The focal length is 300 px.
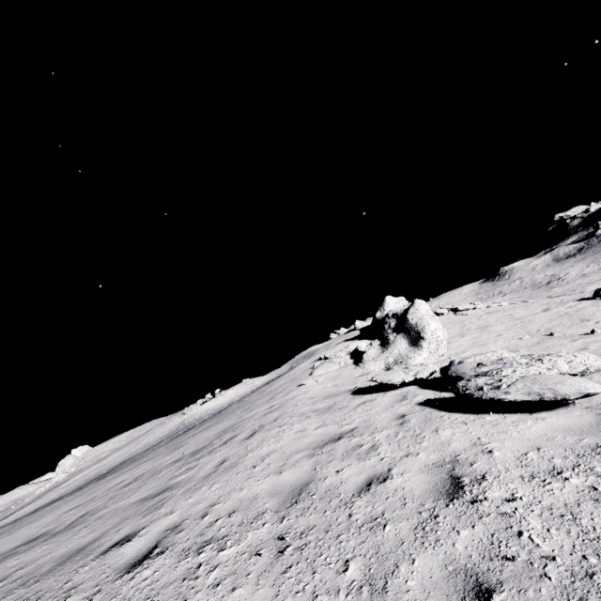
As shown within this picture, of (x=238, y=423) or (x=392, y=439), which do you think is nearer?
(x=392, y=439)

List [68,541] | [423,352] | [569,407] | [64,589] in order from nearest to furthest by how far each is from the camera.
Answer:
[64,589] → [569,407] → [68,541] → [423,352]

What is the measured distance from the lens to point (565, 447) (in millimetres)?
3547

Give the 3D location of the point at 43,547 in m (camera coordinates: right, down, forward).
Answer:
(-5.32, 5.10, 6.22)

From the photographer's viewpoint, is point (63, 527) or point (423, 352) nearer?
point (63, 527)

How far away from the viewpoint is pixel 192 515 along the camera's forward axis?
475 centimetres

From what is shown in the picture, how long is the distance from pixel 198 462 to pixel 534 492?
24.0 feet

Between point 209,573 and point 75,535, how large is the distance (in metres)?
4.91

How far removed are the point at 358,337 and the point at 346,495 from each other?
1786 cm

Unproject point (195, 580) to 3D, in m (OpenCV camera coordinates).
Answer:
(-1.14, 3.05, 3.27)

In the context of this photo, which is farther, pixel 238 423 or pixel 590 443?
pixel 238 423

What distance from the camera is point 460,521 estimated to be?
2.80 metres

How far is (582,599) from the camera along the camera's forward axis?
1.82 meters

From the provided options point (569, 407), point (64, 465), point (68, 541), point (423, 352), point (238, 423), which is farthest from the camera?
point (64, 465)

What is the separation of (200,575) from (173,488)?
12.3 feet

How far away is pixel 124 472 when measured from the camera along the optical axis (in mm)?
11109

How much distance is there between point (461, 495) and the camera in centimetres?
316

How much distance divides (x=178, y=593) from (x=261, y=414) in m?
7.29

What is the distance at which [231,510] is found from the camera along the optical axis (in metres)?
4.47

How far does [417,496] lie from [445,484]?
1.18 ft

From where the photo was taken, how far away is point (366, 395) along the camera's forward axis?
8836 mm

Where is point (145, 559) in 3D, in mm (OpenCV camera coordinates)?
(-2077, 3457, 4016)

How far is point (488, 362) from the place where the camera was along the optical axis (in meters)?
6.72
